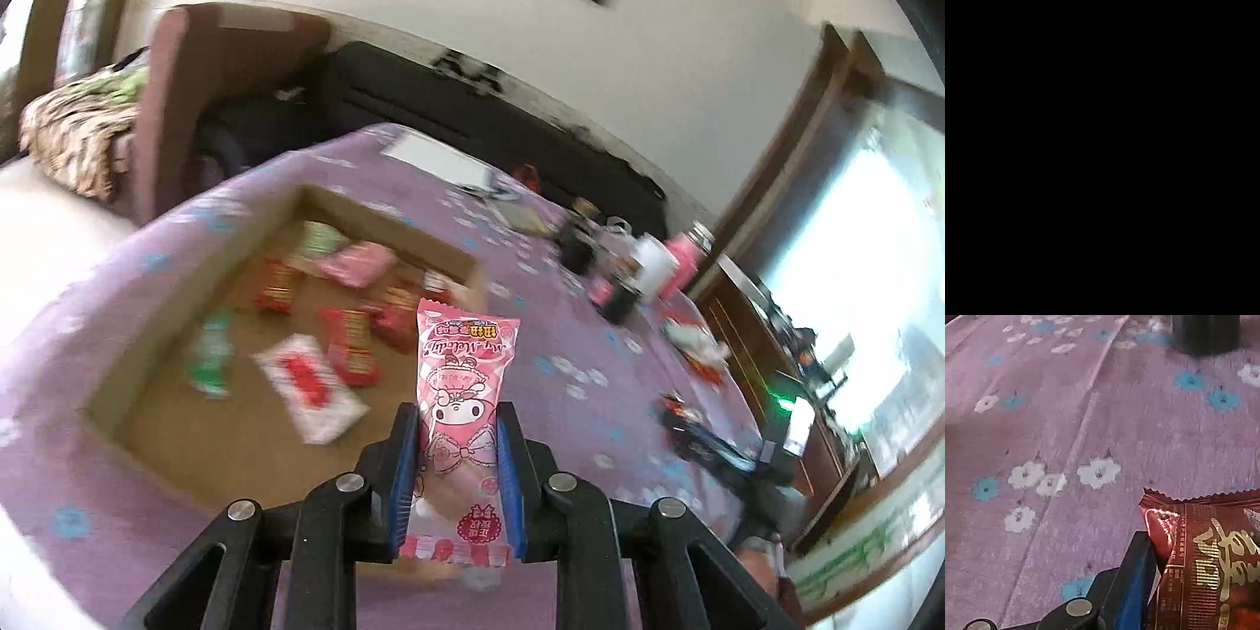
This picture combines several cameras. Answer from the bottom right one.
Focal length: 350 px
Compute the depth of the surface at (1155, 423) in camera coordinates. 22.4 centimeters
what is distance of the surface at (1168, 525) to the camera 11.1 centimeters
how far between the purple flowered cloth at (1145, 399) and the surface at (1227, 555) 16.2 centimeters
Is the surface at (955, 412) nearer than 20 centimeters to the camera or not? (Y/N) N
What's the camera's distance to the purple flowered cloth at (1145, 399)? 24.3 centimeters
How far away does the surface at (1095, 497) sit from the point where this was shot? 19.7 centimeters
